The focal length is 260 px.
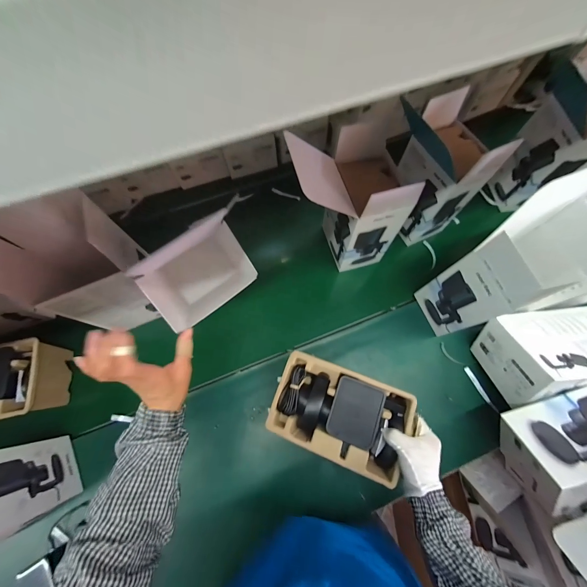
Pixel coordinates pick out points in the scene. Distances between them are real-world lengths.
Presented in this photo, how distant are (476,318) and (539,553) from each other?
599mm

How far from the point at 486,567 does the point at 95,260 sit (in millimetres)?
888

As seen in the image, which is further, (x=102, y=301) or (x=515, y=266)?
(x=102, y=301)

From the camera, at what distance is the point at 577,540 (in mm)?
389

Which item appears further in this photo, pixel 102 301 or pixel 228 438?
pixel 228 438

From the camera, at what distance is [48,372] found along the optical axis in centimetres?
54.2

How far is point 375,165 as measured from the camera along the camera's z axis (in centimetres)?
55.0

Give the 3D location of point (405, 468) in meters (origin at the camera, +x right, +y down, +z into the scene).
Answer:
(0.168, 0.262, 0.384)

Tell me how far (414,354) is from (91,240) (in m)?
0.682

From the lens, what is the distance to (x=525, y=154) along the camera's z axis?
0.663 meters

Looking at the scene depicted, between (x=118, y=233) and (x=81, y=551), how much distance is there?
1.459 ft

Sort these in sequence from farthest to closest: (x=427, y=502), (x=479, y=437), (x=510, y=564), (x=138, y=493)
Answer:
(x=510, y=564) > (x=479, y=437) > (x=427, y=502) > (x=138, y=493)

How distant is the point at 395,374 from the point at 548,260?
357 millimetres

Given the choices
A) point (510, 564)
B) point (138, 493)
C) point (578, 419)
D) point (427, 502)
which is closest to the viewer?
point (138, 493)

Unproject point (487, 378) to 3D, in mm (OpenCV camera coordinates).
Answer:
(434, 191, 573)

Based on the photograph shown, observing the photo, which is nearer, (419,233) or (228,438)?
(228,438)

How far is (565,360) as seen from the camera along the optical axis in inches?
17.71

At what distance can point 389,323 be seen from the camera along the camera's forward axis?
64.0cm

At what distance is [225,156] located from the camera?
0.738 metres

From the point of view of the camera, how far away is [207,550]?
0.491 m

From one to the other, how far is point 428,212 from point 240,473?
2.364 feet

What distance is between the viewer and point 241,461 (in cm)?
55.3

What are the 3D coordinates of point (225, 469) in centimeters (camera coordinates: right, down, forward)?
(-14.6, 37.9, 55.0)
